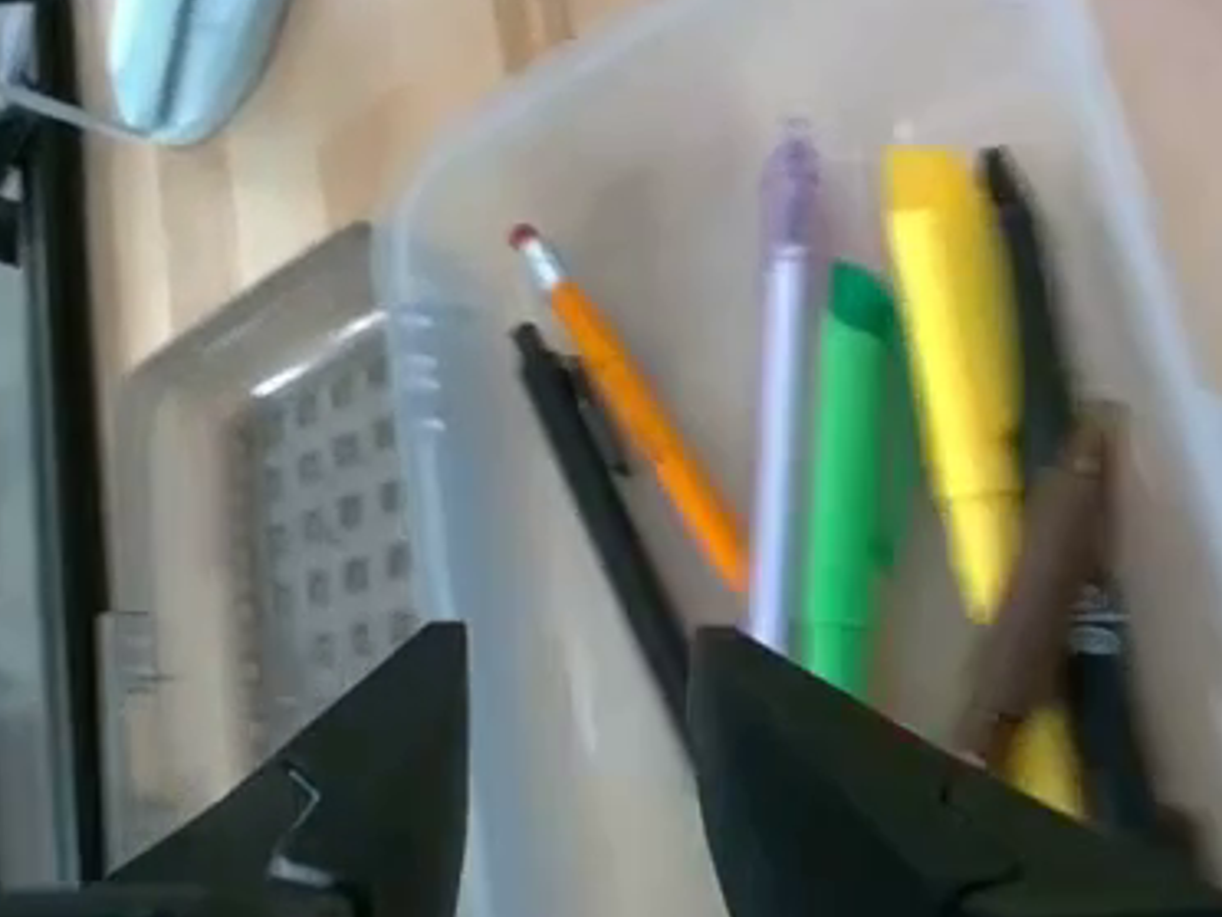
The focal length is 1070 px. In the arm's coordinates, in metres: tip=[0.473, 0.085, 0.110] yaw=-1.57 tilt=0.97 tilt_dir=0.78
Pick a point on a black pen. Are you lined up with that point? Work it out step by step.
Black pen: at (602, 517)
Where the gripper would land if lowered straight down: (957, 710)
Offset right in the image ≈ -0.059 m
Offset up in the image ≈ 0.040 m
Image right, in the arm's axes = (cos(yaw), sin(yaw)) = (cos(-1.57), sin(-1.57)) = (0.001, -1.000)
Image up, in the arm's axes = (-sin(yaw), cos(yaw)) = (1.000, 0.001)
Move = offset right * image right + offset up * image up = -0.059 * (0.001, -1.000) + 0.040 * (1.000, 0.001) = (0.040, 0.059) m
Goal = tip + move = (0.473, 0.085) + (0.040, 0.059) = (0.513, 0.144) m
Distance to move = sqrt(0.040^2 + 0.059^2) = 0.071 m
Lined up (within 0.02 m)? 0.071 >= 0.02, so no
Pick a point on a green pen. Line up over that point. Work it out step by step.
Green pen: at (836, 468)
Where the gripper would land if lowered straight down: (957, 710)
Offset right in the image ≈ -0.008 m
Offset up in the image ≈ 0.039 m
Image right, in the arm's axes = (cos(yaw), sin(yaw)) = (cos(-1.57), sin(-1.57)) = (0.001, -1.000)
Image up, in the arm's axes = (-sin(yaw), cos(yaw)) = (1.000, 0.001)
Move = offset right * image right + offset up * image up = -0.008 * (0.001, -1.000) + 0.039 * (1.000, 0.001) = (0.039, 0.008) m
Goal = tip + move = (0.473, 0.085) + (0.039, 0.008) = (0.512, 0.093) m
Distance to move = sqrt(0.039^2 + 0.008^2) = 0.040 m
Already lined up (within 0.02 m)? 0.040 >= 0.02, so no
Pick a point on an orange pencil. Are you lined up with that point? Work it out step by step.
Orange pencil: at (645, 415)
Where the gripper would land if lowered straight down: (957, 710)
Offset right in the image ≈ -0.047 m
Offset up in the image ≈ 0.058 m
Image right, in the arm's axes = (cos(yaw), sin(yaw)) = (cos(-1.57), sin(-1.57)) = (0.001, -1.000)
Image up, in the arm's axes = (-sin(yaw), cos(yaw)) = (1.000, 0.001)
Move = offset right * image right + offset up * image up = -0.047 * (0.001, -1.000) + 0.058 * (1.000, 0.001) = (0.058, 0.047) m
Goal = tip + move = (0.473, 0.085) + (0.058, 0.047) = (0.531, 0.132) m
Distance to move = sqrt(0.058^2 + 0.047^2) = 0.075 m
Lined up (within 0.02 m)? 0.075 >= 0.02, so no
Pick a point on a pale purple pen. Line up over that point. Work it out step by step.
Pale purple pen: at (776, 359)
Where the gripper would land if lowered straight down: (957, 710)
Offset right in the image ≈ -0.017 m
Offset up in the image ≈ 0.061 m
Image right, in the arm's axes = (cos(yaw), sin(yaw)) = (cos(-1.57), sin(-1.57)) = (0.001, -1.000)
Image up, in the arm's axes = (-sin(yaw), cos(yaw)) = (1.000, 0.001)
Move = offset right * image right + offset up * image up = -0.017 * (0.001, -1.000) + 0.061 * (1.000, 0.001) = (0.061, 0.017) m
Goal = tip + move = (0.473, 0.085) + (0.061, 0.017) = (0.534, 0.102) m
Distance to move = sqrt(0.061^2 + 0.017^2) = 0.063 m
Already lined up (within 0.02 m)? 0.063 >= 0.02, so no
